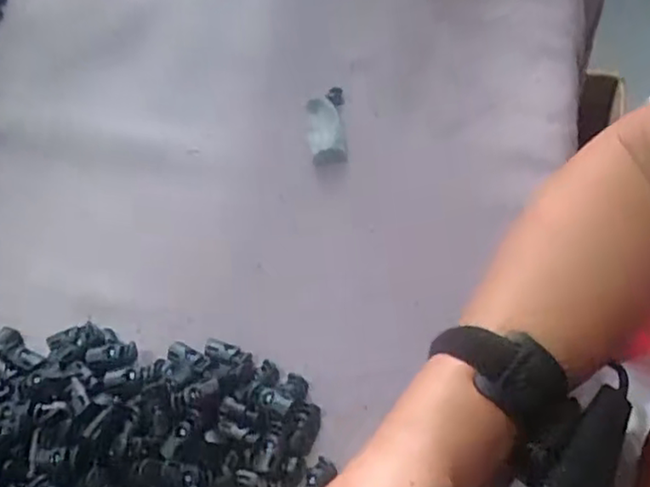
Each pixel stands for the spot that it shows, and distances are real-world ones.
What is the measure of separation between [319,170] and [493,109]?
0.422 feet

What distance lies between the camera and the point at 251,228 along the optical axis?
1.436 ft

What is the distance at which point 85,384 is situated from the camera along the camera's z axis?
14.54 inches

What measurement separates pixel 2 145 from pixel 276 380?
29.7cm

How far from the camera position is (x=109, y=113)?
0.52 metres

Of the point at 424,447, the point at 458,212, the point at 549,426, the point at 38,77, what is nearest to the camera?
the point at 424,447

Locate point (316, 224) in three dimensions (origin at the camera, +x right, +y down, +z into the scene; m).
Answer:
(-0.006, -0.013, 0.441)

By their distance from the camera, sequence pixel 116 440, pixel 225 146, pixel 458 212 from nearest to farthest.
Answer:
pixel 116 440
pixel 458 212
pixel 225 146

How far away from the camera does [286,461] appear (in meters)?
0.35

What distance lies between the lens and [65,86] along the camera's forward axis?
538 mm

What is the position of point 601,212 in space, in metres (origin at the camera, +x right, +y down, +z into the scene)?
(0.136, -0.016, 0.322)

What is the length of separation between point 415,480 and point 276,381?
0.13 metres

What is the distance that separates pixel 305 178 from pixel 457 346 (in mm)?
185

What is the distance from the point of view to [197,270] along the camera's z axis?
0.42m

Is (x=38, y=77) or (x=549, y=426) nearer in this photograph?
(x=549, y=426)

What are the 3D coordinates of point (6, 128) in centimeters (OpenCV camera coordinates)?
(-24.9, -9.0, 52.1)

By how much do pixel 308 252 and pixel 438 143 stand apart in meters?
0.12

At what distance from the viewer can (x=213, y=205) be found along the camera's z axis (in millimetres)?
444

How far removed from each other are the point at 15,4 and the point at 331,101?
0.34m

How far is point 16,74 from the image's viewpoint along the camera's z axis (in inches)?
21.75

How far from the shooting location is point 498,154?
0.45 metres

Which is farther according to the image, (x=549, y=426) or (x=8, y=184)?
(x=8, y=184)

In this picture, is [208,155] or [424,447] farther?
[208,155]
